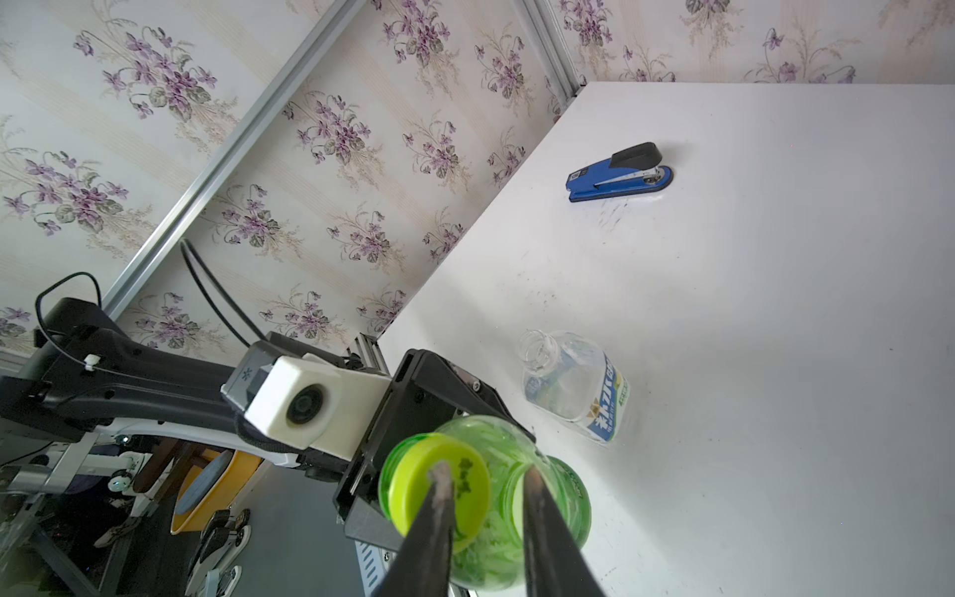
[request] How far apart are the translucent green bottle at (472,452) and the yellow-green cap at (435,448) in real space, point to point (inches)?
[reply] Around 0.5 inches, point to point.
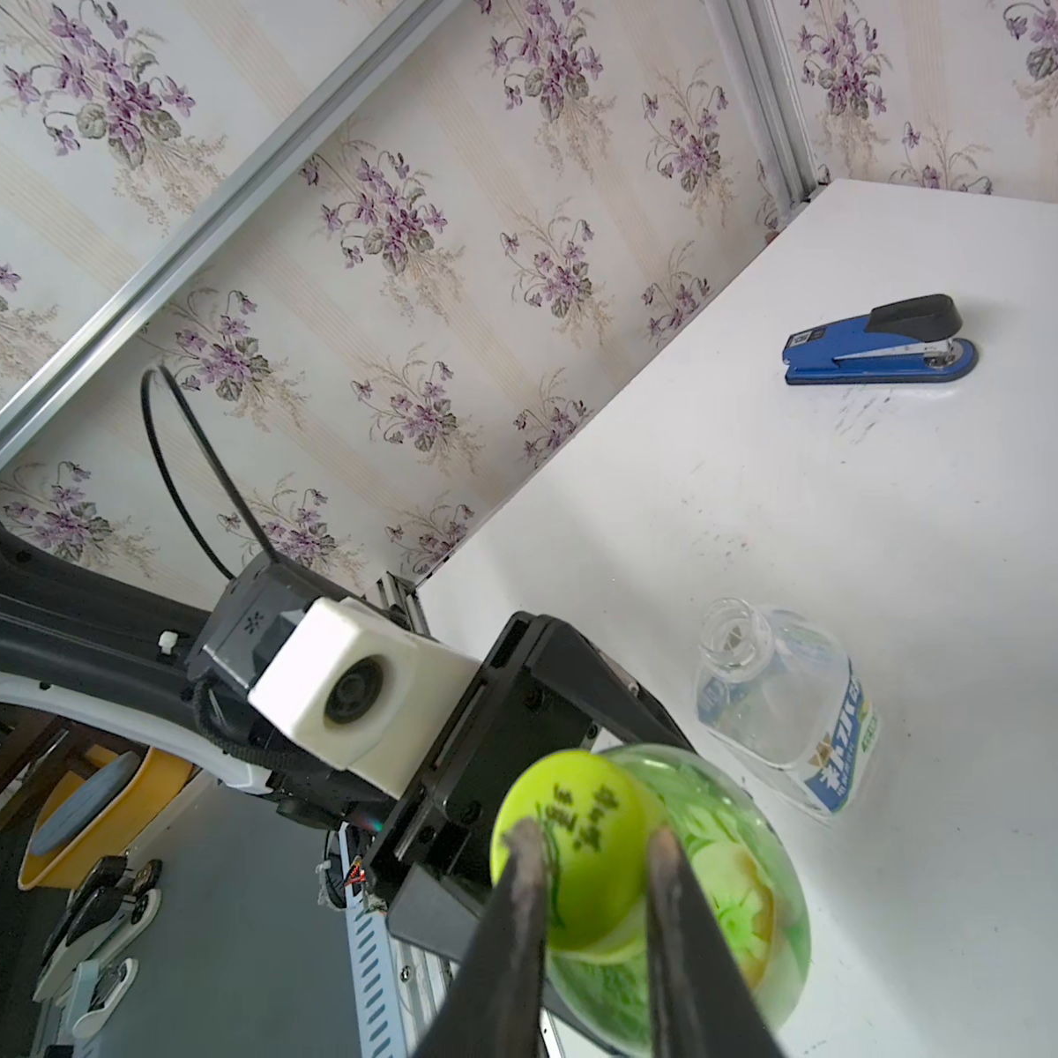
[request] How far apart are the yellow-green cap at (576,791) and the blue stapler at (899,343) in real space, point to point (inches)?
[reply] Around 19.7 inches, point to point.
